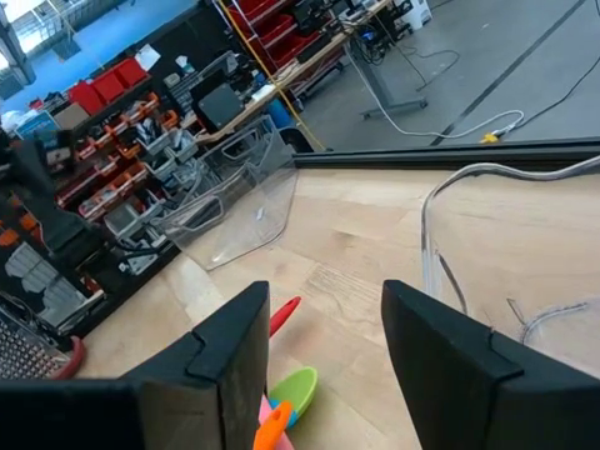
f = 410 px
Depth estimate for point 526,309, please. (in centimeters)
About 25.3 cm
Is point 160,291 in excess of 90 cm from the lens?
No
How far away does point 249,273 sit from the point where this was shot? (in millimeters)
About 511 mm
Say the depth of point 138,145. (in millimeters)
About 2343 mm
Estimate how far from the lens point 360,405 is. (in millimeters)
About 266 mm
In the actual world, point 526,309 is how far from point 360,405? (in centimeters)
About 12.1 cm
